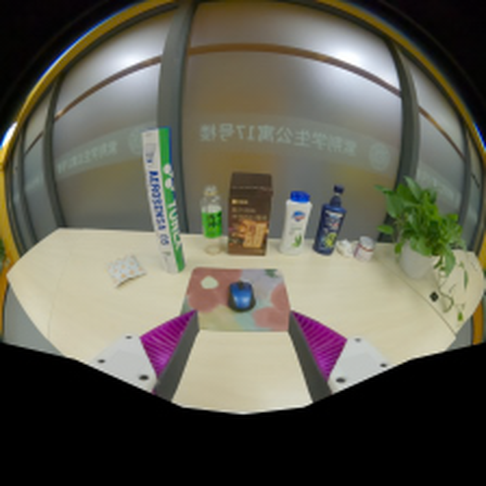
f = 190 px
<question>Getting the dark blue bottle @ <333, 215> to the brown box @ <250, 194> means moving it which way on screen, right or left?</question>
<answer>left</answer>
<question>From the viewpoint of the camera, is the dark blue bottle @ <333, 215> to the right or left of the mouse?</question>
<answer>right</answer>
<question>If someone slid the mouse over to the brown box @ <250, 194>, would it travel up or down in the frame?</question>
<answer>up</answer>
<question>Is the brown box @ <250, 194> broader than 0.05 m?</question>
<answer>yes</answer>
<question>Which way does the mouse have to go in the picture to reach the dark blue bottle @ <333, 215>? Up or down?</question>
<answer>up</answer>
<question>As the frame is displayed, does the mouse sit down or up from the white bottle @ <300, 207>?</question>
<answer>down</answer>
